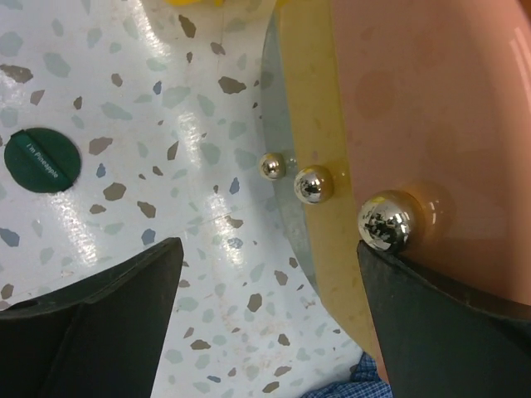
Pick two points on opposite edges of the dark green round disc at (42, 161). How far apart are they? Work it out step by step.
Physical size ≈ 5.1 cm
Endpoints: (42, 128), (42, 192)
Size in pixels = 192 - 128 = 64 px
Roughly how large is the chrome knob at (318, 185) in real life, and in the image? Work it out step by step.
Physical size ≈ 2.2 cm
Endpoints: (294, 185), (333, 185)
Size in pixels = 333 - 294 = 39 px
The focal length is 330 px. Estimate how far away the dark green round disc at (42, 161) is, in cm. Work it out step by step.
Depth = focal length × physical size / size in pixels = 330 × 5.1 / 64 = 26.3 cm
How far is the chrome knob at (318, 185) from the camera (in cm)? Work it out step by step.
Depth = focal length × physical size / size in pixels = 330 × 2.2 / 39 = 18.6 cm
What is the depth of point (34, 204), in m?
0.264
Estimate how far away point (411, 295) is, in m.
0.091
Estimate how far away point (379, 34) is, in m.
0.112
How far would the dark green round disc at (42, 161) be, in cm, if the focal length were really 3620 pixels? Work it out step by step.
Depth = focal length × physical size / size in pixels = 3620 × 5.1 / 64 = 288.5 cm
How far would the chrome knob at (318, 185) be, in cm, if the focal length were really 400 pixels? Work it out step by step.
Depth = focal length × physical size / size in pixels = 400 × 2.2 / 39 = 22.6 cm
